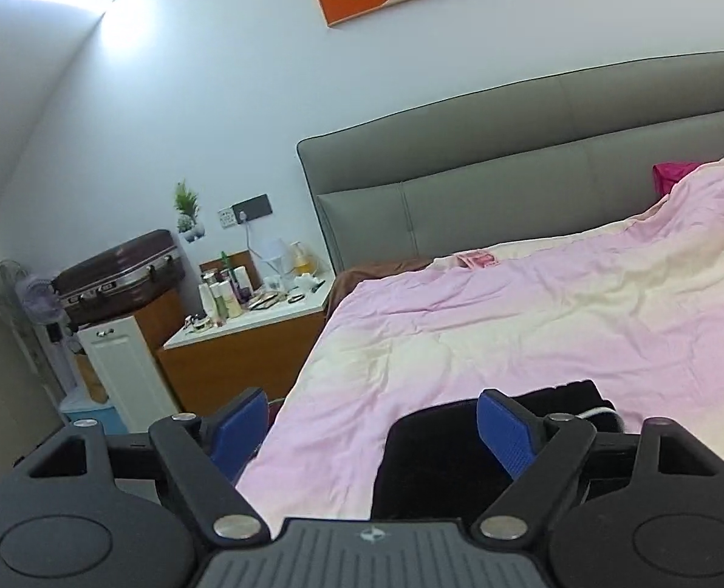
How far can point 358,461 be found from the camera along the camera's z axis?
60.6 centimetres

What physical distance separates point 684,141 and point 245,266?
1.791 meters

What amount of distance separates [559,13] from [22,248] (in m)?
3.111

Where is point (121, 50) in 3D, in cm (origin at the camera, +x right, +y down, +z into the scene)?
(-115.7, -115.0, 165.8)

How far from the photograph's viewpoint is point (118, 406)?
180.5cm

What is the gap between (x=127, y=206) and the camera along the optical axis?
1935mm

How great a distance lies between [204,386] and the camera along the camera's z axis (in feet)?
5.288

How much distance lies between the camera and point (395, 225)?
1.484 m

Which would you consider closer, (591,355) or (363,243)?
(591,355)

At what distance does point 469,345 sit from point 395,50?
1178 mm

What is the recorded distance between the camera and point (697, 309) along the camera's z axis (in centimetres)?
64.7

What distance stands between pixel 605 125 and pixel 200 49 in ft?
5.347

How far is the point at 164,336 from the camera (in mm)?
1724

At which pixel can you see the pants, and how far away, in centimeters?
(430, 452), 51.3 centimeters

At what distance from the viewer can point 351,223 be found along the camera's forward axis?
154.9 cm

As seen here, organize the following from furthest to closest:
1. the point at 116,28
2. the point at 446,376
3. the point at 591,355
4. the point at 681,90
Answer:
the point at 116,28 > the point at 681,90 > the point at 446,376 > the point at 591,355

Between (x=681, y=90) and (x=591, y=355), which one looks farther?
(x=681, y=90)

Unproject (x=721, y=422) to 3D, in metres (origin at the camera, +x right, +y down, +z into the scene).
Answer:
(0.470, 0.172, 0.423)
